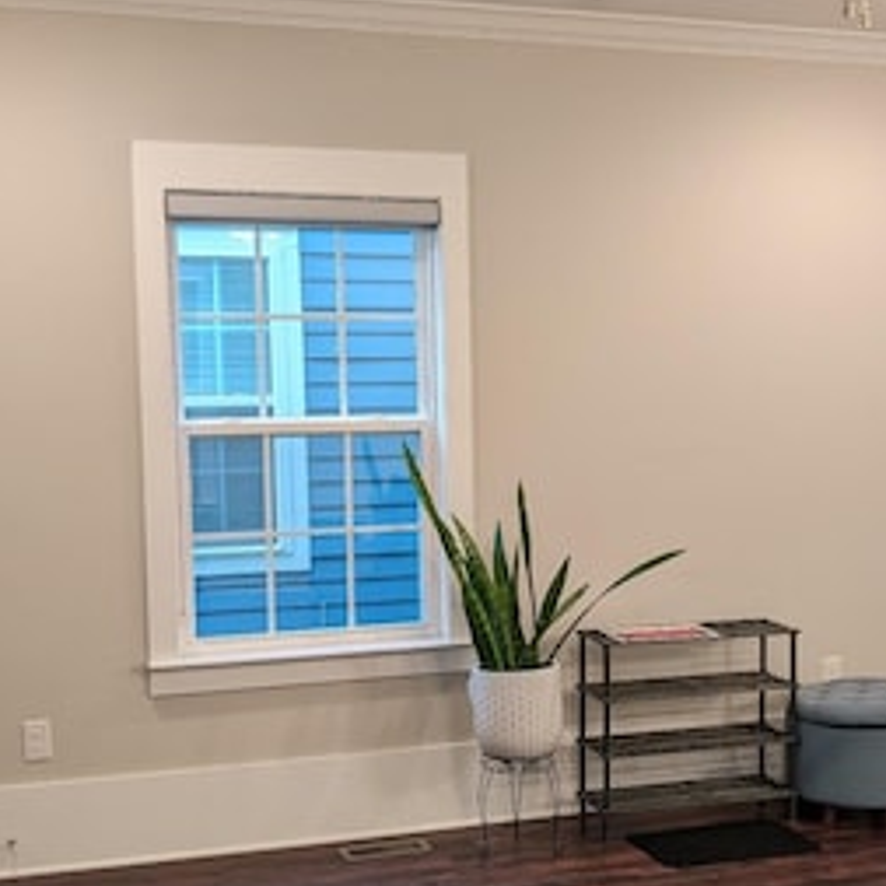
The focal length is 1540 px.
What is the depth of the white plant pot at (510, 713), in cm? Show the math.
Opposite edges: (471, 713), (564, 713)
Actual size ≈ 28.7 cm
Size in the image = 564 − 471 = 93 px
Distance = focal length × actual size / size in the image = 1540 × 28.7 / 93 = 475.2 cm
